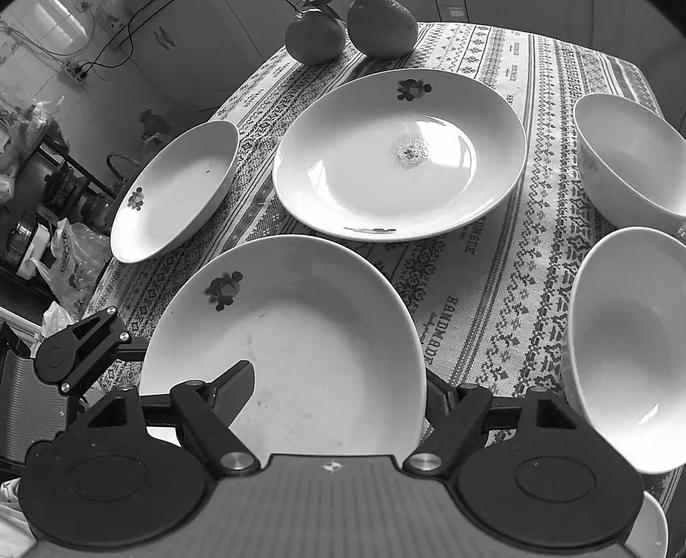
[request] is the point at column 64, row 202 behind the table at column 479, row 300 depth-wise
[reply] Yep
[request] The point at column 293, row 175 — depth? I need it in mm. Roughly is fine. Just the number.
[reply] 223
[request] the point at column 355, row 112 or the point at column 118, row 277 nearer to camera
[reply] point at column 355, row 112
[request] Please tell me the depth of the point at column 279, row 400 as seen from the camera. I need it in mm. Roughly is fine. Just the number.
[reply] 162
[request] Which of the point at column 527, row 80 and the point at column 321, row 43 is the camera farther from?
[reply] point at column 321, row 43
